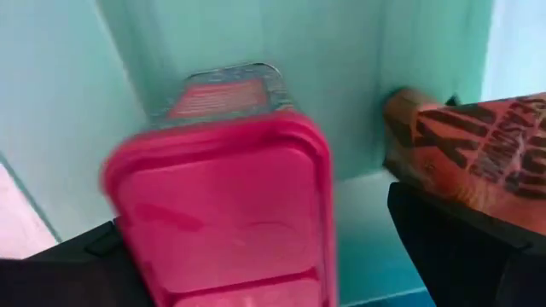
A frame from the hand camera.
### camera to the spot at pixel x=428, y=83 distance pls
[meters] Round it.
0.14 m.

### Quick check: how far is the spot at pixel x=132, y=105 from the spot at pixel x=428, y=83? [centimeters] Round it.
15 cm.

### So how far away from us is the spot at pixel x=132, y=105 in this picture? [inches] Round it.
5 in.

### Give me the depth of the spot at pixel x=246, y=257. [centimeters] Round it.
7 cm.

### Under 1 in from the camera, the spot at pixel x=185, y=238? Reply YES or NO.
NO.

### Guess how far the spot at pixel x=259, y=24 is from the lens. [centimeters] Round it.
12 cm.

